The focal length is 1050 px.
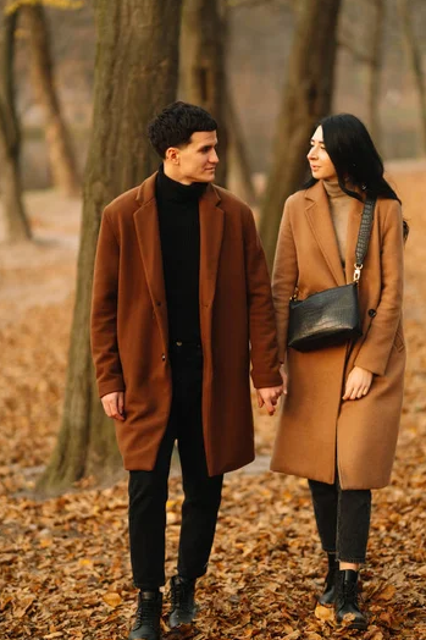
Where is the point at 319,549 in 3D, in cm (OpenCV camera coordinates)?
(55, 119, 548)

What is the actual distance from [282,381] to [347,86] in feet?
144

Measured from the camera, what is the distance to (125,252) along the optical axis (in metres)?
4.23

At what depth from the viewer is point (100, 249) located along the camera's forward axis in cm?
428

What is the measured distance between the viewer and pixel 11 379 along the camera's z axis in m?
11.7

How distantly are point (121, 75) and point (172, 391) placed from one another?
8.86ft

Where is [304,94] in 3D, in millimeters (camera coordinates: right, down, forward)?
(906, -2228, 10320)

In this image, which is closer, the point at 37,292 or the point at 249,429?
the point at 249,429

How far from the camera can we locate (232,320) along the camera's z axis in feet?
14.1

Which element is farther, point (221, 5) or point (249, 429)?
point (221, 5)

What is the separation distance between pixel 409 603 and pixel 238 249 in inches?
66.9

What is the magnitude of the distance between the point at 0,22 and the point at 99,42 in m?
16.3

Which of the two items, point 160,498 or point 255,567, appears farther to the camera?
point 255,567

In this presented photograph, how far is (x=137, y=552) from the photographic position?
433 centimetres

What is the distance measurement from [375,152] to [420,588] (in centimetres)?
196

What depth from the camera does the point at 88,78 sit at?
34229 mm

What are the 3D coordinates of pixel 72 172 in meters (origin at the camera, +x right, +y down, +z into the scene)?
(-3.35, -3.51, 24.94)

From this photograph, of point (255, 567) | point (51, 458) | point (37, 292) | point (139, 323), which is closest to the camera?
point (139, 323)

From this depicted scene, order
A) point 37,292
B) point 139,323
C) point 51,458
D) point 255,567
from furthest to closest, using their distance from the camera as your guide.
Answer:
point 37,292 > point 51,458 > point 255,567 > point 139,323

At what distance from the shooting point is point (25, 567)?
5618 mm

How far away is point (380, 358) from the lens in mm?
4275

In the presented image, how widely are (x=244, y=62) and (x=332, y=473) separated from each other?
35.7 metres

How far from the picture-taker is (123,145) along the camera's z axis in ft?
20.9
